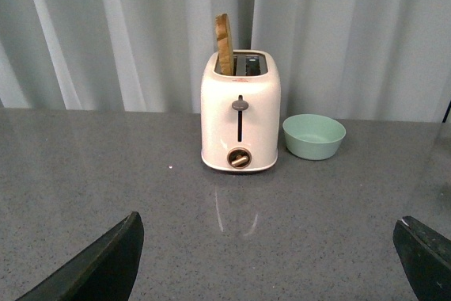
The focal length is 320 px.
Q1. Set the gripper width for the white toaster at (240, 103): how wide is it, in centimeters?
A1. My estimate is 12.1 centimeters.

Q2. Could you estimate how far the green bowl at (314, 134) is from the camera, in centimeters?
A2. It's roughly 66.2 centimeters from the lens.

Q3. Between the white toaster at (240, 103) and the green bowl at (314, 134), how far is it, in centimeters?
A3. They're about 26.7 centimeters apart.

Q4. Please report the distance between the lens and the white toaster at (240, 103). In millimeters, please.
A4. 448 millimeters, roughly.

